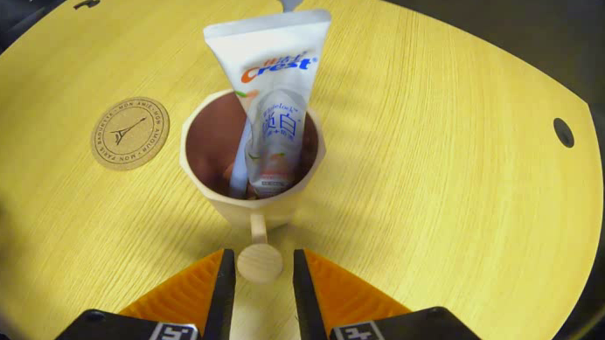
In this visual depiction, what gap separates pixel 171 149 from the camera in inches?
9.07

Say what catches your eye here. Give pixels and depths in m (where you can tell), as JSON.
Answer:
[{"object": "toothpaste tube", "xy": [273, 97]}, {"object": "cup", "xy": [243, 212]}, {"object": "coaster", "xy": [130, 135], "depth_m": 0.233}]

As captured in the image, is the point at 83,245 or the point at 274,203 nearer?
the point at 274,203

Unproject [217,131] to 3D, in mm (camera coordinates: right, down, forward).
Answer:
(-51, -26, 163)

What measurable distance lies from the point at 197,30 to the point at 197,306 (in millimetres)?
352

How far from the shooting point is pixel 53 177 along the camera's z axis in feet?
0.674

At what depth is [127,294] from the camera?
17.3 centimetres

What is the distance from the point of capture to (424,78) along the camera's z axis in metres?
0.282

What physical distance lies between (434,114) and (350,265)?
18.4 centimetres

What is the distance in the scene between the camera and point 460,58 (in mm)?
303

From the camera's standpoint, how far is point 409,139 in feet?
0.813

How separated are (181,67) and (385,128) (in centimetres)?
23.0

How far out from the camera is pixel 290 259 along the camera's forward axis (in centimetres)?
20.0

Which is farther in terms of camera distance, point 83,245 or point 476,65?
point 476,65

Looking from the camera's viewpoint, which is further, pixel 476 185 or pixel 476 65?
pixel 476 65

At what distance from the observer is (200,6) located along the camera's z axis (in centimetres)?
32.4

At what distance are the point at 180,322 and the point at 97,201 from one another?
190 millimetres

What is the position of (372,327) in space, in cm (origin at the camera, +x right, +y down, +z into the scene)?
(2.4, 5.8, 7.5)
